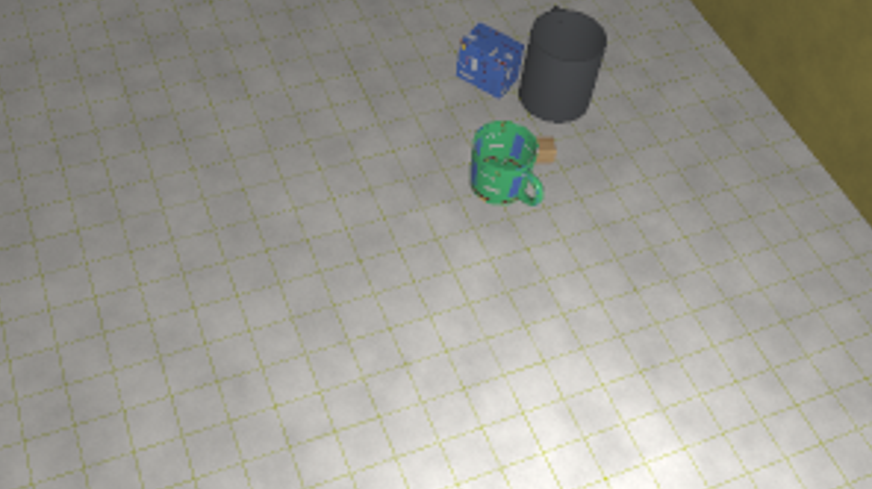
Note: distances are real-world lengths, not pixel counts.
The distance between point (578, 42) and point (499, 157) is 0.179 m.
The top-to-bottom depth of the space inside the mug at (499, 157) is 0.059 m.
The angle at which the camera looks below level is 54°.
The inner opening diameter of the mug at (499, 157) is 0.068 m.
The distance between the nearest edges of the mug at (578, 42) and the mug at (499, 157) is 0.079 m.
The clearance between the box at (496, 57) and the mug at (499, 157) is 0.093 m.
